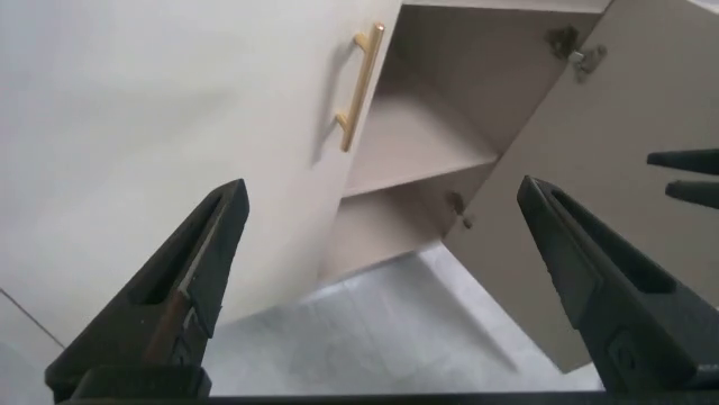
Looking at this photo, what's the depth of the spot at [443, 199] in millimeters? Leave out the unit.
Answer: 909
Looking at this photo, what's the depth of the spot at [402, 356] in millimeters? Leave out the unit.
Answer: 852
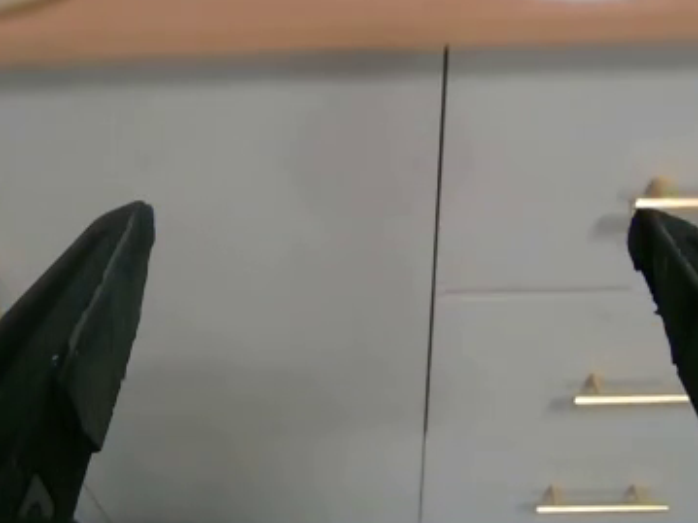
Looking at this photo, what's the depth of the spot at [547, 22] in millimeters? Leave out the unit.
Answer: 336
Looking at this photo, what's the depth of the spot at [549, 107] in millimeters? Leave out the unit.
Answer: 387
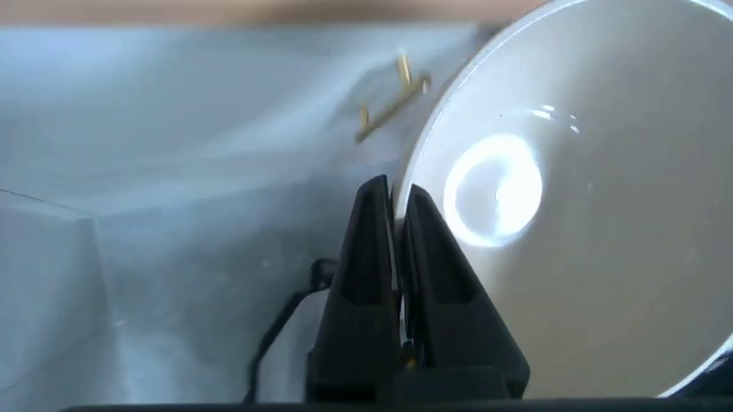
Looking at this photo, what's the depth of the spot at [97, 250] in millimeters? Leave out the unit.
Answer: 714
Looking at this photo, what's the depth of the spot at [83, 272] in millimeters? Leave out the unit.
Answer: 636
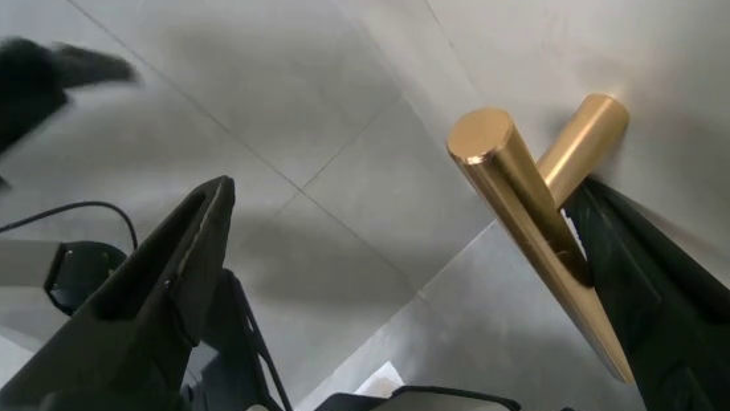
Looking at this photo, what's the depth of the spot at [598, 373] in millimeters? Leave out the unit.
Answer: 639
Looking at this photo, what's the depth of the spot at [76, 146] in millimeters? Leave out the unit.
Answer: 501
